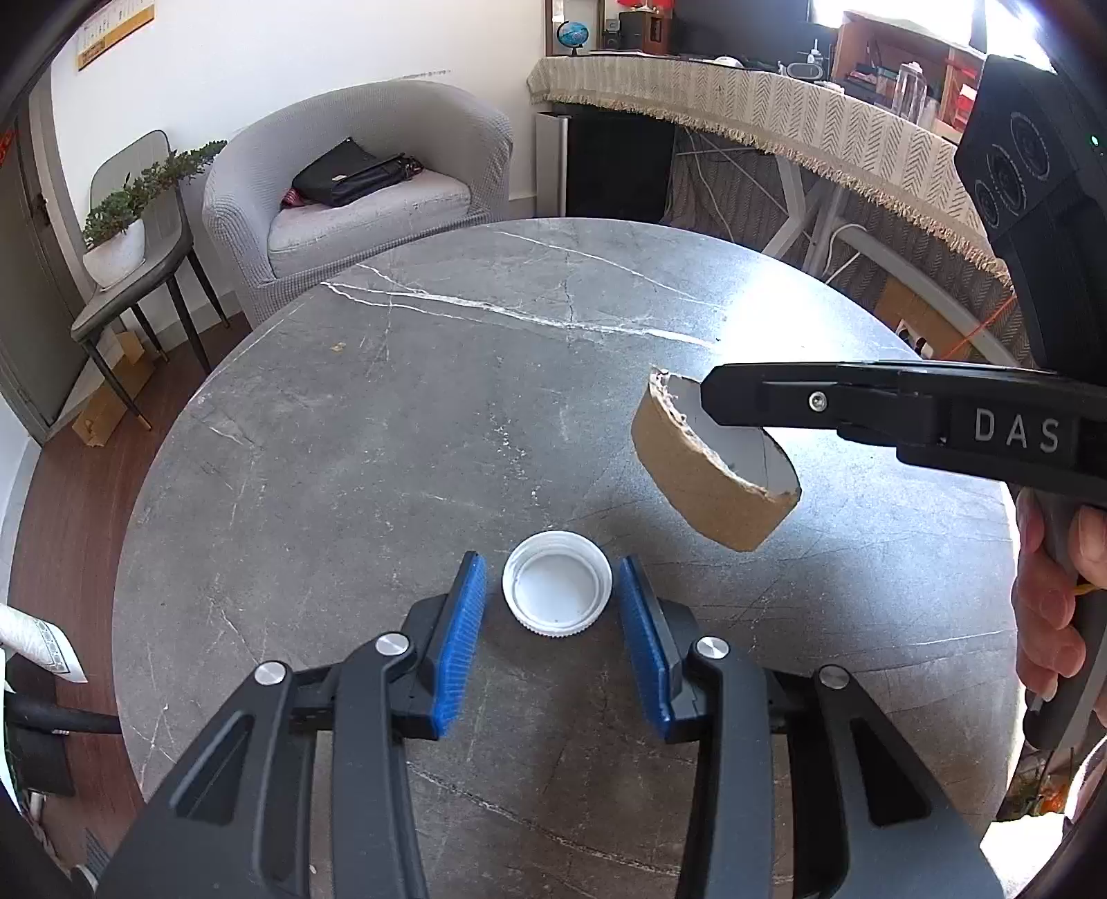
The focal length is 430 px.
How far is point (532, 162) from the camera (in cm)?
133.7
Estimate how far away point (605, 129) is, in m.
1.100
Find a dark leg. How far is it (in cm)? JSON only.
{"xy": [209, 288], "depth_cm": 100.2}
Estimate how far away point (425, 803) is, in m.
0.084
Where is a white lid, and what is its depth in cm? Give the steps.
Pixel: (555, 575)
Opposite edges: (508, 558), (604, 606)
Size in the image = √((604 − 508)² + (606 − 558)²) = 107 px
True size ≈ 3.1 cm
Distance = focal length × true size / size in the image = 430 × 3.1 / 107 = 12.5 cm
